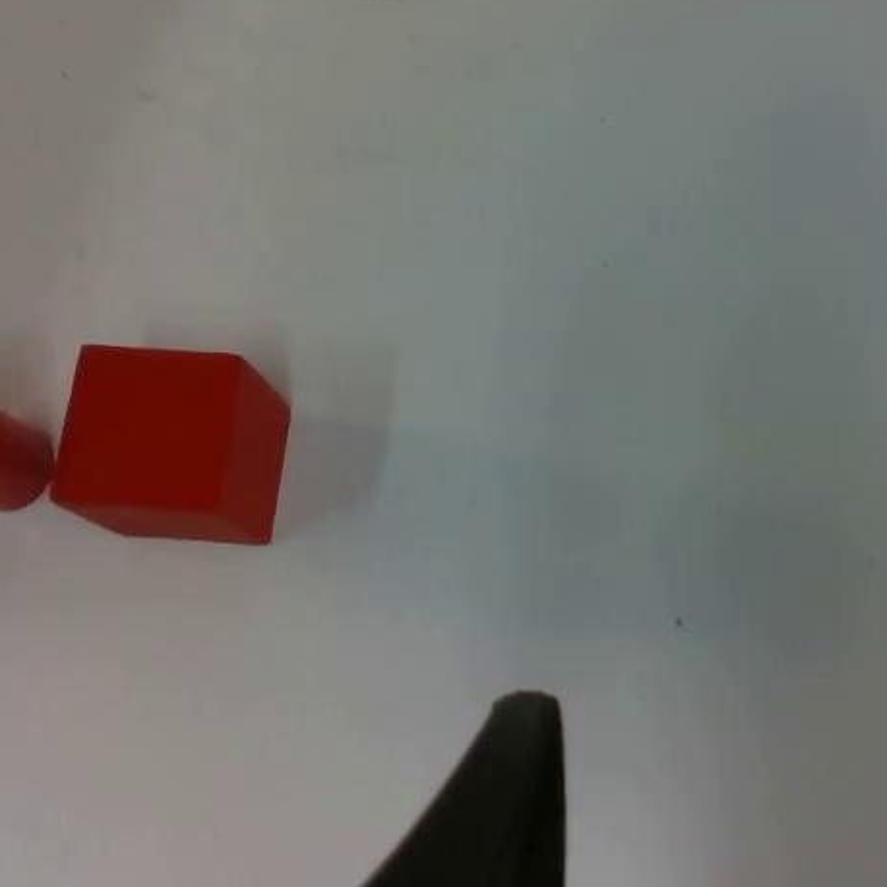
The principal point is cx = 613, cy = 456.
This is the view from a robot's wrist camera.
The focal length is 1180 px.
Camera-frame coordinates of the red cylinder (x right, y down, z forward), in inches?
(-7.2, -0.1, 14.7)
